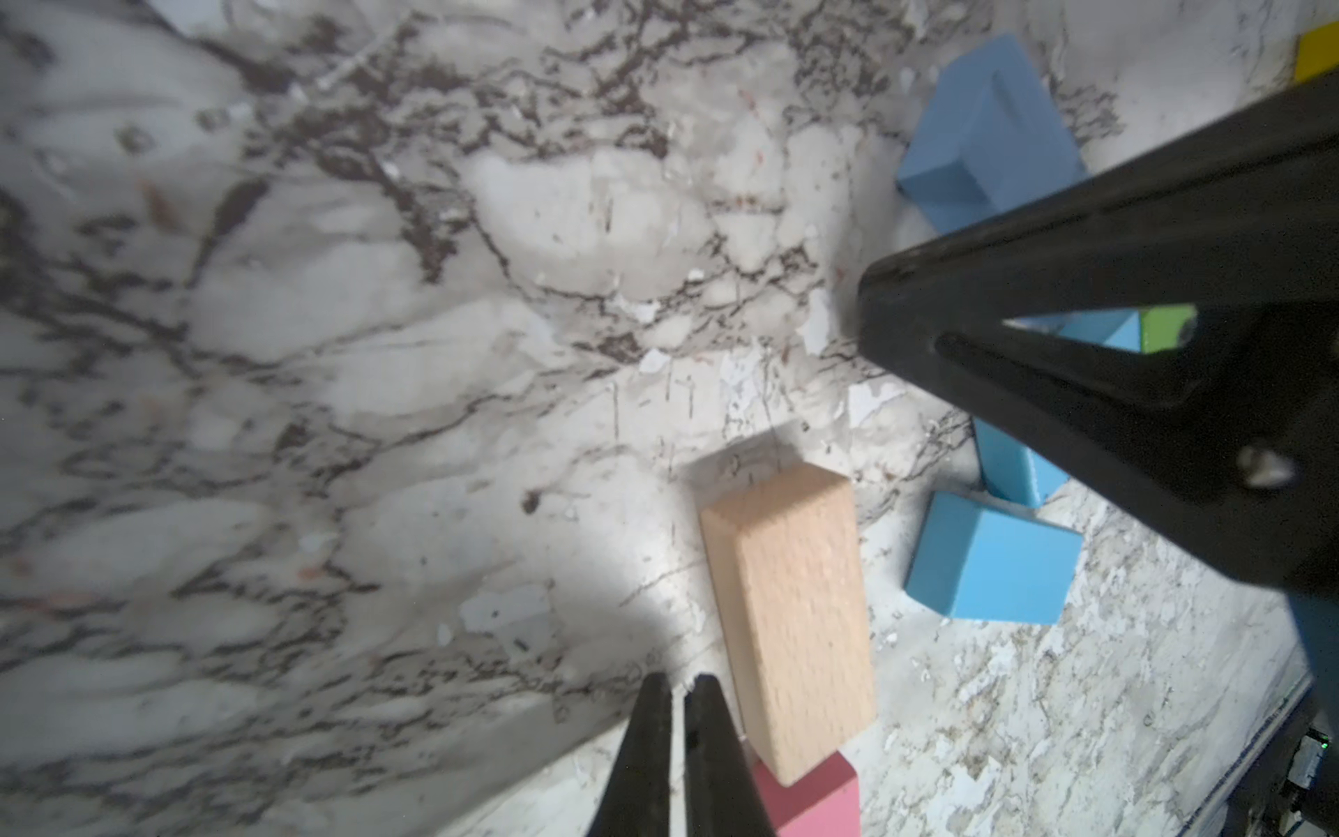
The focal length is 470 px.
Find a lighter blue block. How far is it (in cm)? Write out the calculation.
Pixel: (992, 565)
Endpoints: (978, 618), (1010, 514)
Apparent size = √((1010 − 978)² + (618 − 514)²) = 109 px
Actual size ≈ 2.8 cm
Distance = focal length × actual size ÷ apparent size = 470 × 2.8 ÷ 109 = 12.1 cm
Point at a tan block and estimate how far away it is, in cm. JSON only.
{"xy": [778, 533], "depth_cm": 8.8}
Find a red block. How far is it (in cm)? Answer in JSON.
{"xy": [811, 809], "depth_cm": 10.6}
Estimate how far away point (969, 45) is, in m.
0.111
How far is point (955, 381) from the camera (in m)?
0.089
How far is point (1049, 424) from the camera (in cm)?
8.2
